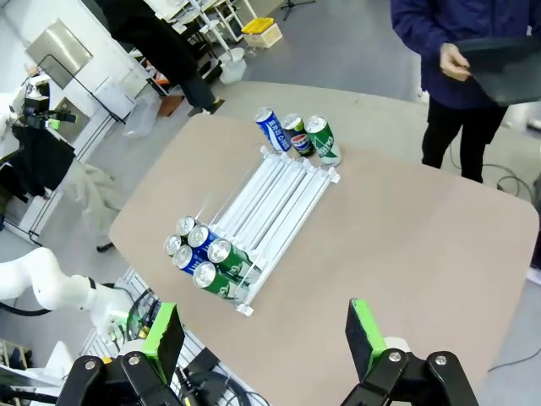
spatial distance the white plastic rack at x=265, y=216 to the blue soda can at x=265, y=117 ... 9.6 inches
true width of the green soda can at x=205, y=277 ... 1.7 inches
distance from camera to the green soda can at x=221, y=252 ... 22.6 inches
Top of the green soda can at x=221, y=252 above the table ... 5.7 inches
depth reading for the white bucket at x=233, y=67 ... 110.1 inches
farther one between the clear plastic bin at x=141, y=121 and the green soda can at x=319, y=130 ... the clear plastic bin
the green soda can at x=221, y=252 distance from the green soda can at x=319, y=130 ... 12.6 inches
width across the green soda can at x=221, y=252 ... 2.0 inches
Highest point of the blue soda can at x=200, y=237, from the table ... 5.7 inches
